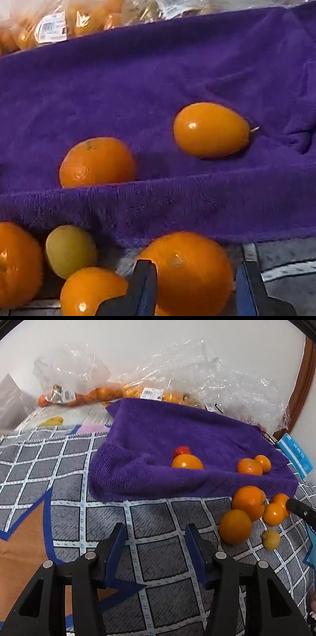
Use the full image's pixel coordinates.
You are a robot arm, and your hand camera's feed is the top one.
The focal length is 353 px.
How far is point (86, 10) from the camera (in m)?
0.364
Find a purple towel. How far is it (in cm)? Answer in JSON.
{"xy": [133, 79], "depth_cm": 28.4}
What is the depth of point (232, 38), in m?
0.287
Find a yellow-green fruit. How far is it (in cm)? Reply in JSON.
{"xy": [70, 250], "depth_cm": 15.3}
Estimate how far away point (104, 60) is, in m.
0.306
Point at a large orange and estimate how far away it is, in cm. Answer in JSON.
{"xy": [190, 296], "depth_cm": 12.7}
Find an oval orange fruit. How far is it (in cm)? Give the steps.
Pixel: (211, 130)
Endpoints: (173, 130), (252, 130)
Size in the image = 252 - 173 = 79 px
Physical size ≈ 4.4 cm
Distance from the camera = focal length × physical size / size in the image = 353 × 4.4 / 79 = 19.7 cm
